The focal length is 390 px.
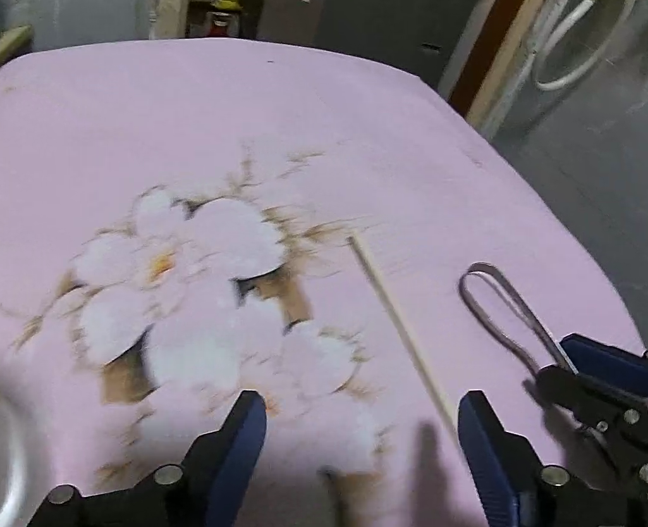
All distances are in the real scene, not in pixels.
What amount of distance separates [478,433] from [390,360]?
0.068 metres

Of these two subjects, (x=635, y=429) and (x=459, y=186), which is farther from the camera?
(x=459, y=186)

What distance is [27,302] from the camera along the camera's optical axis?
0.132 meters

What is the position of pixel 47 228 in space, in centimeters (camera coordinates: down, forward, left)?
(-2.1, 15.8, 13.8)

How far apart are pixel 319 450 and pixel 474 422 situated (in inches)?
2.20

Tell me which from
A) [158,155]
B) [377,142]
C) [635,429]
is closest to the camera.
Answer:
[635,429]

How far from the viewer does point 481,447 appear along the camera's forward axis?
0.280 feet

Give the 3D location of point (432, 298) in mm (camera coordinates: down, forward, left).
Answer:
(17, 183, -52)

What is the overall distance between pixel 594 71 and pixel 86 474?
99.5 centimetres

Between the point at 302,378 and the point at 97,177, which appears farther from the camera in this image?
the point at 97,177

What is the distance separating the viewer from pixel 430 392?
0.149 meters

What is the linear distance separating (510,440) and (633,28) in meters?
0.912

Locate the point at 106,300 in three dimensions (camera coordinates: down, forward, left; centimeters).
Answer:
(1.3, 14.2, 9.0)

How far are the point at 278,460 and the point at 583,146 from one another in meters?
0.899

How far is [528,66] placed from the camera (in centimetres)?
71.3

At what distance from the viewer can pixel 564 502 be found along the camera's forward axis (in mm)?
56

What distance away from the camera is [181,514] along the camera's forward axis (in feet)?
0.206

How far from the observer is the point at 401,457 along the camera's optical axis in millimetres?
128

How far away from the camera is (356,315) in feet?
0.549

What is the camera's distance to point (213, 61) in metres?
0.299

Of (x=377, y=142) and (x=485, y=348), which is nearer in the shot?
(x=485, y=348)

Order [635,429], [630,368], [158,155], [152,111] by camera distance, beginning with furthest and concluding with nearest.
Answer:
1. [152,111]
2. [158,155]
3. [630,368]
4. [635,429]

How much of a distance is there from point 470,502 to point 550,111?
93.8 cm
